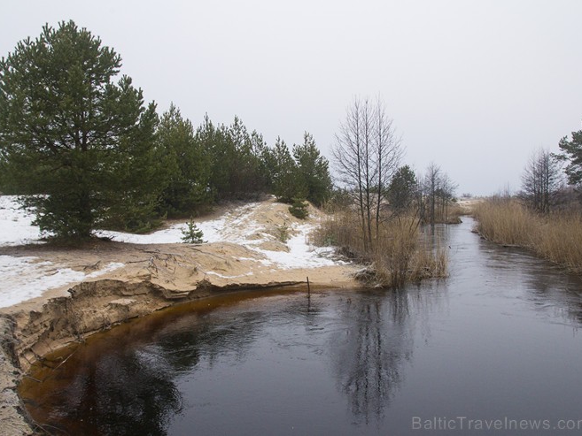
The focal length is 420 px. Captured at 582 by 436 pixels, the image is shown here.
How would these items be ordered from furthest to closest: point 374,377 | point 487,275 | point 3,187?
point 487,275
point 3,187
point 374,377

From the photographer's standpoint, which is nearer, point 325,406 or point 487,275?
point 325,406

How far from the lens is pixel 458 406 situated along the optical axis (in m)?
5.69

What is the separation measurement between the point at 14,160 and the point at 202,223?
1262 centimetres

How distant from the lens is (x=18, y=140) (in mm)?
10469

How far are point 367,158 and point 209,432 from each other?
13603mm

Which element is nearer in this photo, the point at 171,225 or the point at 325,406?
the point at 325,406

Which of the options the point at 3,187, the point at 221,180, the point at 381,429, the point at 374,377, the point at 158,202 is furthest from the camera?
the point at 221,180

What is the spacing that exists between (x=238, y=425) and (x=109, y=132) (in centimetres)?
965

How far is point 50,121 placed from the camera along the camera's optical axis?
1082cm

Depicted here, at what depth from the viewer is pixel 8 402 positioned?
4.33 metres

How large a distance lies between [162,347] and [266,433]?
3.60 m

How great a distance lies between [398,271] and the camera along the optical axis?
1328cm

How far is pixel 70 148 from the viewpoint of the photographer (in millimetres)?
11478

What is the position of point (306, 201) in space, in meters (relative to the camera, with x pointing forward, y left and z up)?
(28.86, -1.04, 1.17)

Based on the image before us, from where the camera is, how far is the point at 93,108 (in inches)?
445

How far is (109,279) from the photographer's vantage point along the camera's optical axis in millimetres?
9556

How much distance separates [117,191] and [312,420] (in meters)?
9.10

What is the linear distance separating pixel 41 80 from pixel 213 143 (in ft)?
50.5

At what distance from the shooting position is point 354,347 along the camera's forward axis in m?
7.84

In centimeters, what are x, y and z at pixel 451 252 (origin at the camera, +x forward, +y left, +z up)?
(1985, -760, -164)

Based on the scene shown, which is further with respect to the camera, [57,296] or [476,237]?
[476,237]

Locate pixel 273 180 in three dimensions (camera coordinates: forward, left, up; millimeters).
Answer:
(29840, 1279, 2673)
